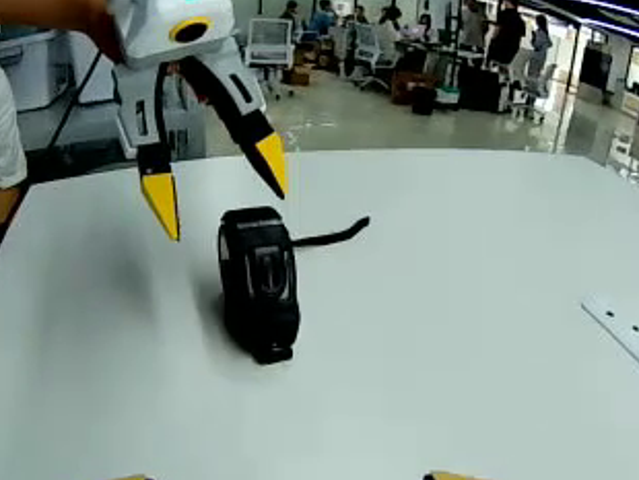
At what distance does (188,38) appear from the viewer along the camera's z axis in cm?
25.8

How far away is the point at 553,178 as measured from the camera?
742mm

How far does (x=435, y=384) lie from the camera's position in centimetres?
28.7

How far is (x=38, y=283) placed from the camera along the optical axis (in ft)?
1.127

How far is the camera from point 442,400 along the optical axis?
275 mm

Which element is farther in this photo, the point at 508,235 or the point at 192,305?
the point at 508,235

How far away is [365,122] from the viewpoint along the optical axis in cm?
363.1

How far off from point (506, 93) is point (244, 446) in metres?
5.539

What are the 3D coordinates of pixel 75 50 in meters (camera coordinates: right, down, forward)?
(-0.645, -0.529, 0.966)

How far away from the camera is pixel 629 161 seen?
3.822 meters

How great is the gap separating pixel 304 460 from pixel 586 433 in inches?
8.05

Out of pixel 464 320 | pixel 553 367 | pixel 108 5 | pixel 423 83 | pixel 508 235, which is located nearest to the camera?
pixel 108 5

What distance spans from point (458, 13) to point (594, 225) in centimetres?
516.0

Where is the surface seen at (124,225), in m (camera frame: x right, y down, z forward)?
(-0.213, -0.018, 0.446)

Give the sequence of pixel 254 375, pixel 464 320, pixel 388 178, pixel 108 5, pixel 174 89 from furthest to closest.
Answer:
pixel 174 89 → pixel 388 178 → pixel 464 320 → pixel 254 375 → pixel 108 5

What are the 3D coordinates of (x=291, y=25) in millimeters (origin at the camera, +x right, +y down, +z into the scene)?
(-240, -2085, 3866)

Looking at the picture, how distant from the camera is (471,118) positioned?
434.7 cm

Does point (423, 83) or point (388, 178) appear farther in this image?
point (423, 83)

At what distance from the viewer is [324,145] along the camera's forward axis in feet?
9.874

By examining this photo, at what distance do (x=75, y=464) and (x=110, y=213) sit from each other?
333 mm

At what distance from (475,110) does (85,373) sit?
5.204m

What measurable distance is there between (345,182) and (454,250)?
0.195 m

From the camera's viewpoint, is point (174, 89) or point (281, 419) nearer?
point (281, 419)
